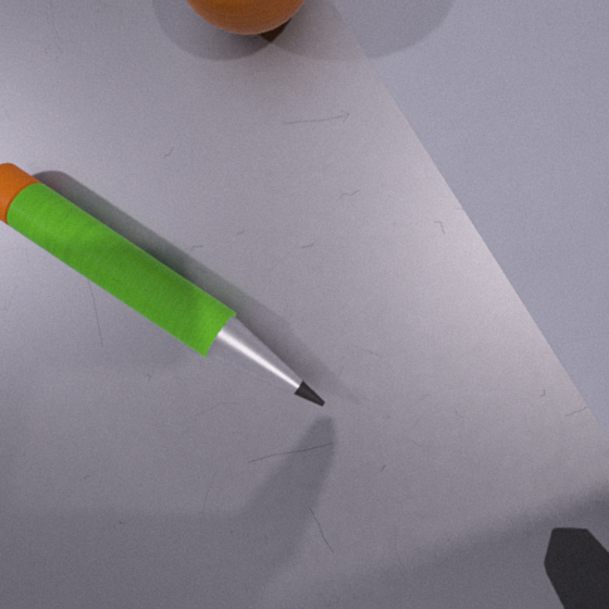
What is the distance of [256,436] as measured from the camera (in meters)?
0.186

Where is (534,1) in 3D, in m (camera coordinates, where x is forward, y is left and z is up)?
(0.164, -0.071, 0.093)

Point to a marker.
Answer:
(138, 280)

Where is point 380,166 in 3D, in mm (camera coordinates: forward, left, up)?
(173, -25, 45)

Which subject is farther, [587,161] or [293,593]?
[293,593]

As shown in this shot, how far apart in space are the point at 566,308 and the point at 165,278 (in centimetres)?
12.9

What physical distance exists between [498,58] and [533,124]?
0.077ft

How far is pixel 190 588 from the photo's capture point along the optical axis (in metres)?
0.194

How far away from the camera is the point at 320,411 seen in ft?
0.600

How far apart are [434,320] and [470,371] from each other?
0.021m

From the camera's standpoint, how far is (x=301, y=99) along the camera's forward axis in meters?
0.174

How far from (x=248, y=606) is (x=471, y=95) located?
191mm

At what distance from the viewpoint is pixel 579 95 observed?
0.166 meters

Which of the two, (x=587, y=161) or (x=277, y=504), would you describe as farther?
(x=277, y=504)

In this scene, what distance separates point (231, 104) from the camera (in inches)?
6.92

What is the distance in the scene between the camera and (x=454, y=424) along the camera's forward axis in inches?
7.05

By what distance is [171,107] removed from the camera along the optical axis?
178 millimetres
